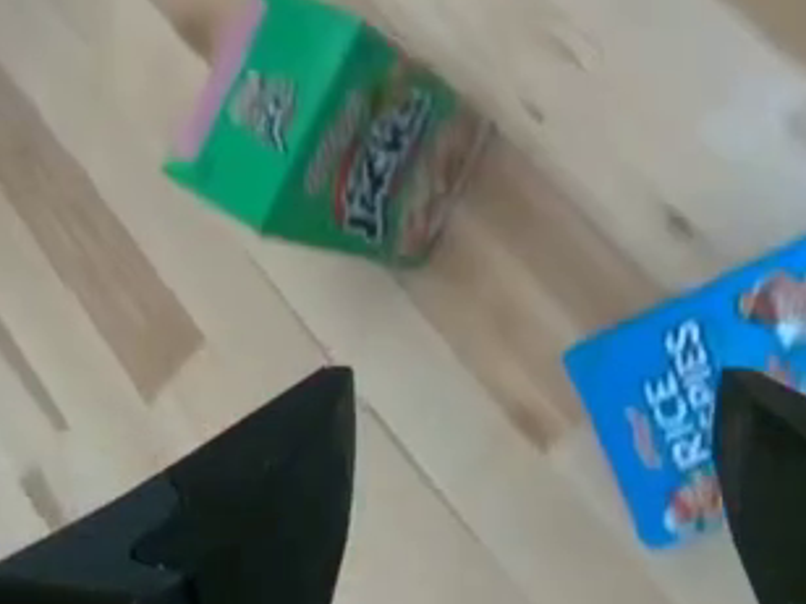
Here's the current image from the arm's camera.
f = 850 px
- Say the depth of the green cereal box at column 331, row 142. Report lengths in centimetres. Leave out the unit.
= 26.1
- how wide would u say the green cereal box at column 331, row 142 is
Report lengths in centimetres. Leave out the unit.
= 7.0
